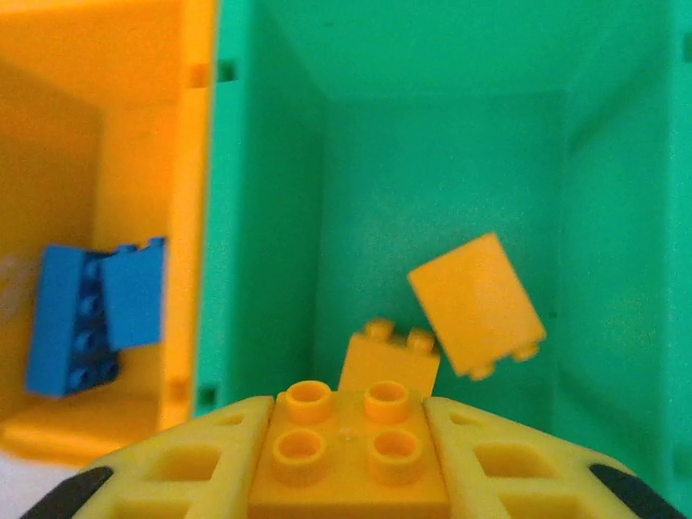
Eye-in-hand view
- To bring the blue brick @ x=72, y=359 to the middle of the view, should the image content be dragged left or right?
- Right
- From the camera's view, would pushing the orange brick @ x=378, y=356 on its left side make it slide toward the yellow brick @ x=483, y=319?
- Yes
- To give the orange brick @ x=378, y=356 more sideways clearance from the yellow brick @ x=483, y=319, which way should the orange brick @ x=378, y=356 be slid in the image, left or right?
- Left
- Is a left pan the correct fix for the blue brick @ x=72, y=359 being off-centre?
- Yes
